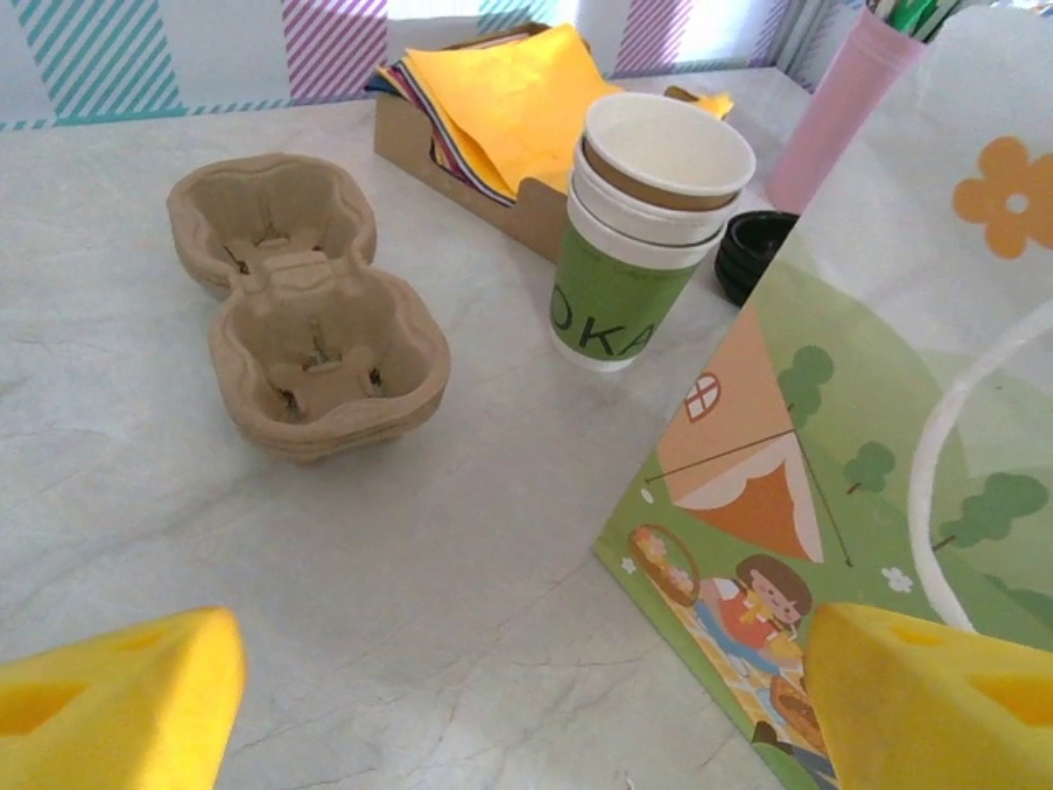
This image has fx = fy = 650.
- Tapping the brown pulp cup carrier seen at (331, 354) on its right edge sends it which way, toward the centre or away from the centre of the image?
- away from the centre
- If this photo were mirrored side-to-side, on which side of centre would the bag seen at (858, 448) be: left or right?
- left
